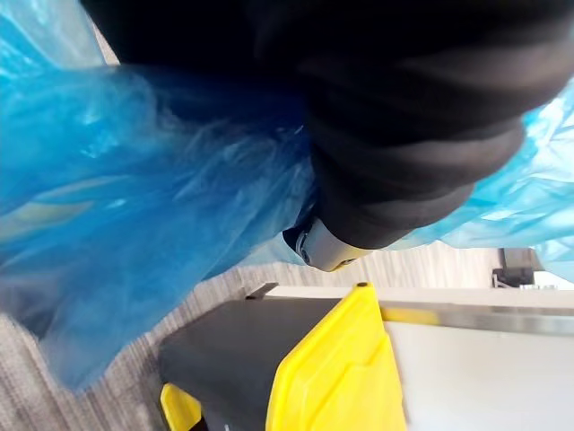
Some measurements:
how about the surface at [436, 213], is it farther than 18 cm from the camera No
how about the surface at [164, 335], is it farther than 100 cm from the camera No
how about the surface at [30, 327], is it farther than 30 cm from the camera No
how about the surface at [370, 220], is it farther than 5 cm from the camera Yes
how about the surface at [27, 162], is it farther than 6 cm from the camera Yes
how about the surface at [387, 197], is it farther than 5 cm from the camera Yes
